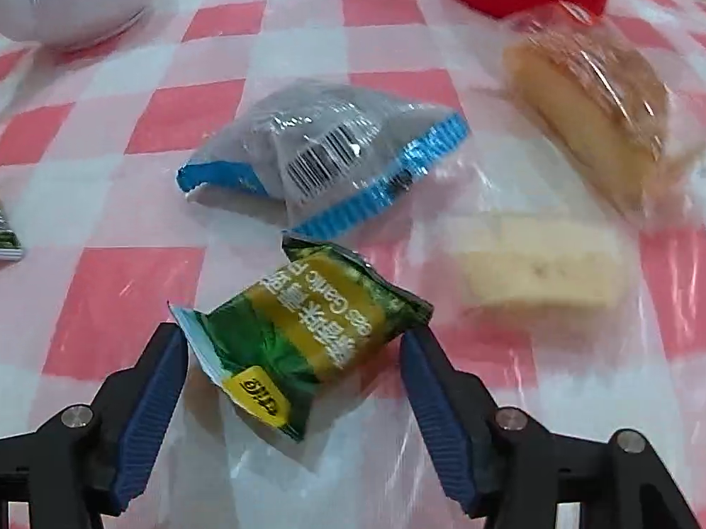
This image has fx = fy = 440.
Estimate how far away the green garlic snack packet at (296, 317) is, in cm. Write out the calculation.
Physical span ≈ 5.2 cm
Edges: (220, 387), (362, 259)
Span in the image = √((362 − 220)² + (387 − 259)²) = 191 px
Distance = focal length × physical span / span in the image = 440 × 5.2 / 191 = 12.0 cm
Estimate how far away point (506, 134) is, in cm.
17.4
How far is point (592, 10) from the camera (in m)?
0.229
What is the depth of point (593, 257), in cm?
10.8
